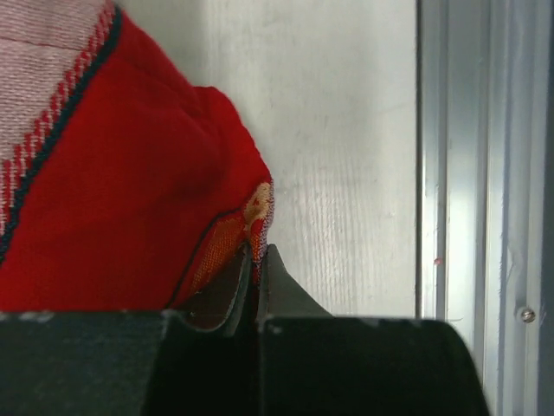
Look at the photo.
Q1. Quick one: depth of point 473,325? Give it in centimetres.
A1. It's roughly 23 cm from the lens.

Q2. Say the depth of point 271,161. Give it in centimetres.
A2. Maybe 22 cm.

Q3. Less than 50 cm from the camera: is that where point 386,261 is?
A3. yep

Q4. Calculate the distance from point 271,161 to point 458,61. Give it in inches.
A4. roughly 6 in

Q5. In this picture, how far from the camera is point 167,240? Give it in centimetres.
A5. About 16 cm.

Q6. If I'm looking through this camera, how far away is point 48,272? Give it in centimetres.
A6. Estimated at 13 cm.

